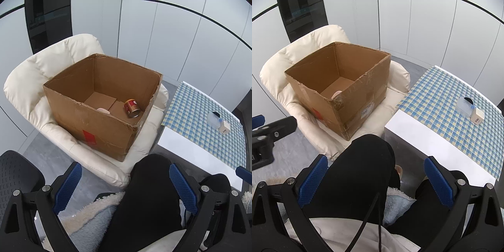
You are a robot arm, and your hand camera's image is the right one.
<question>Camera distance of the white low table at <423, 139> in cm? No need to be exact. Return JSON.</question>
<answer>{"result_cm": 38}</answer>
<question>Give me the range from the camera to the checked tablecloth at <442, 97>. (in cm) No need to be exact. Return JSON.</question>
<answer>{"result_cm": 48}</answer>
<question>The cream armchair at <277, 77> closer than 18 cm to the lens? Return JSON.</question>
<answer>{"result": false}</answer>
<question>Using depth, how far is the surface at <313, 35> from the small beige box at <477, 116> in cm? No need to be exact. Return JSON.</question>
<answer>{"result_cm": 87}</answer>
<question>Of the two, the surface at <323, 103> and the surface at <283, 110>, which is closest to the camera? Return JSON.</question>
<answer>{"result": "surface at <323, 103>"}</answer>
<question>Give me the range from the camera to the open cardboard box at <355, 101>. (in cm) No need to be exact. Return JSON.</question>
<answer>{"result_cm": 31}</answer>
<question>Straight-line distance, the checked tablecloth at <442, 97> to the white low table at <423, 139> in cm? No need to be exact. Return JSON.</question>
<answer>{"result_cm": 24}</answer>
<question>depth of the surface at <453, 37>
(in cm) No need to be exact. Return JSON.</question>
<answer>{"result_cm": 77}</answer>
